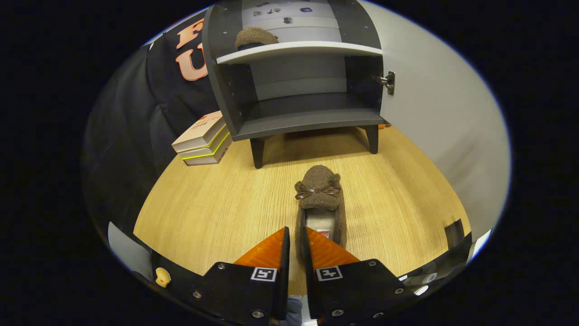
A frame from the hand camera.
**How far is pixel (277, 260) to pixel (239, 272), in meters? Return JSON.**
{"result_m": 0.032}

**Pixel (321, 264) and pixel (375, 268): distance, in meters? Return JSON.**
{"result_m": 0.036}

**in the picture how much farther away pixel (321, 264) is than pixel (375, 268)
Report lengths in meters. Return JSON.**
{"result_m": 0.020}

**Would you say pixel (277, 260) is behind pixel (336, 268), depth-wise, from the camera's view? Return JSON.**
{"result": true}

